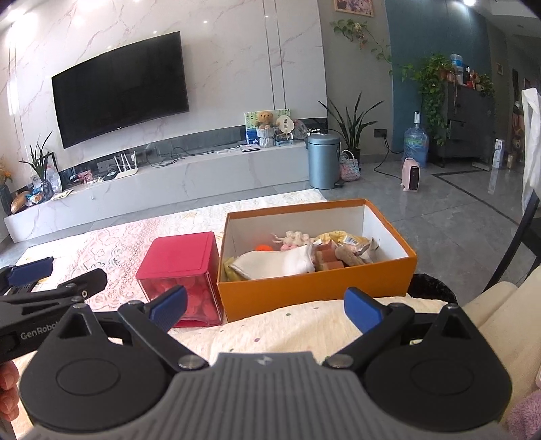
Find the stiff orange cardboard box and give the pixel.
(318, 288)
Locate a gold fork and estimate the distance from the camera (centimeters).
I can't find the gold fork in this picture.
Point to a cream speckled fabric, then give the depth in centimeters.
(304, 331), 20 centimeters
